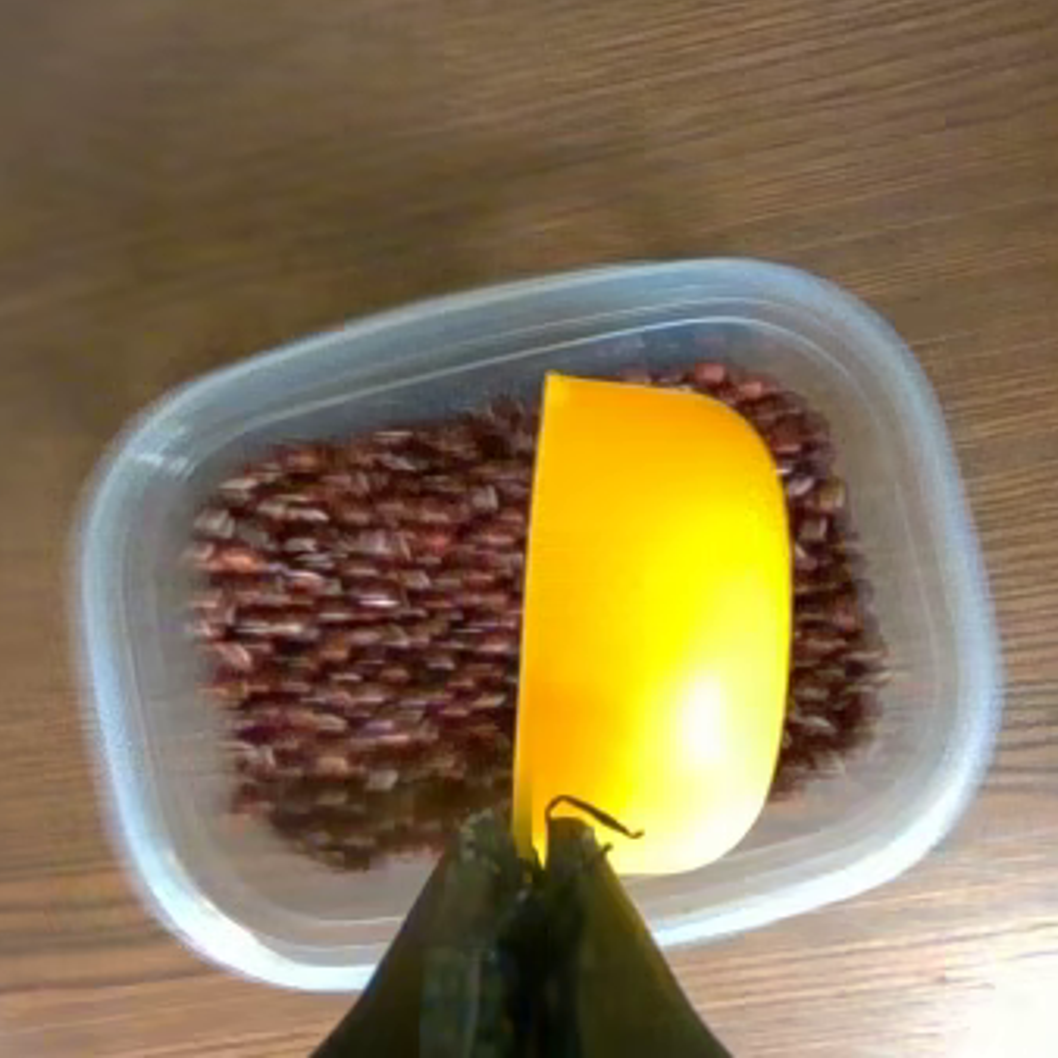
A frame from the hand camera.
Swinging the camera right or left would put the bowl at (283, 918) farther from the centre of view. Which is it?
right
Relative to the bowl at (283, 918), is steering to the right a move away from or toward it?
away from
